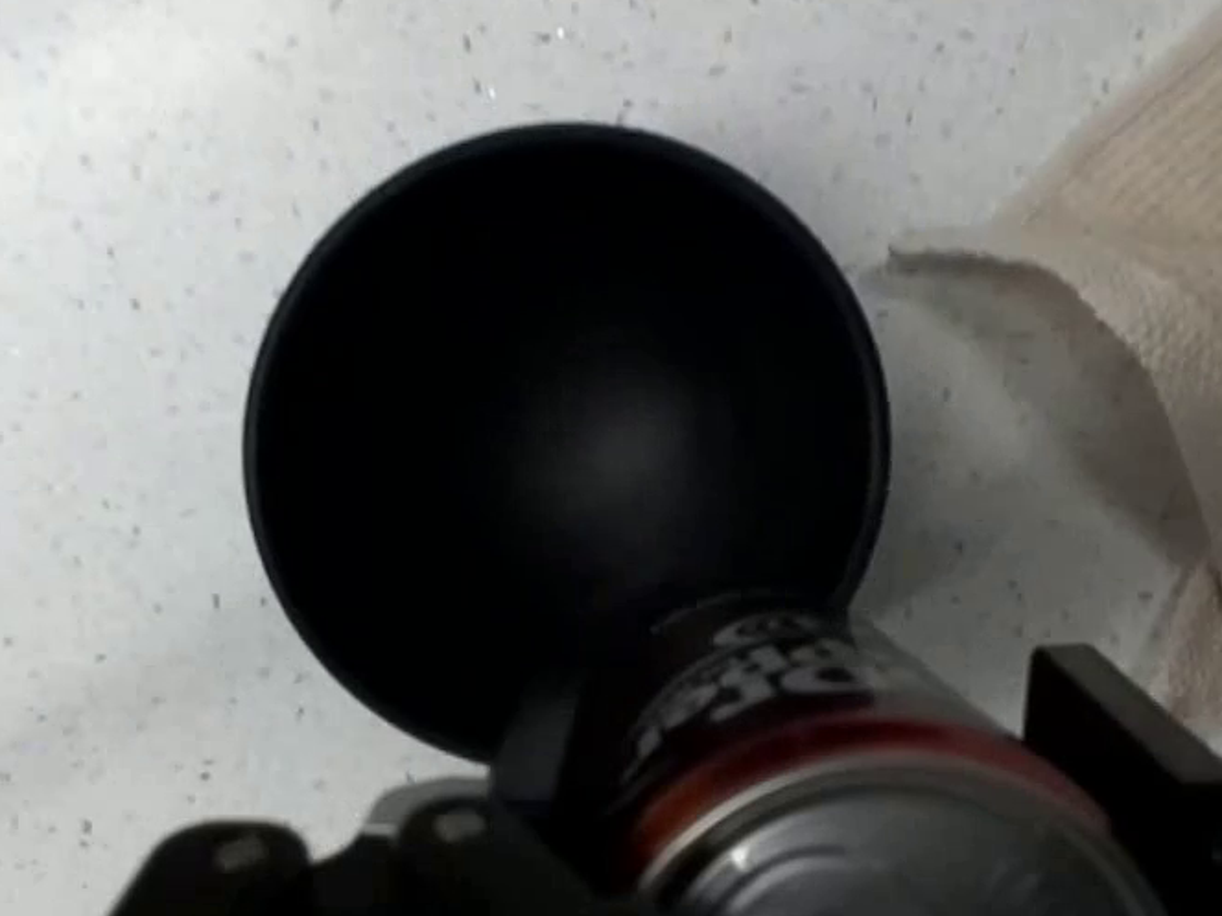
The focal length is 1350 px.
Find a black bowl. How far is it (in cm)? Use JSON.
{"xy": [570, 393], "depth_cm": 30.5}
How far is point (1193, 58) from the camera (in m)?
0.31
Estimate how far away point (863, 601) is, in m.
0.33
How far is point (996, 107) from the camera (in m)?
0.31
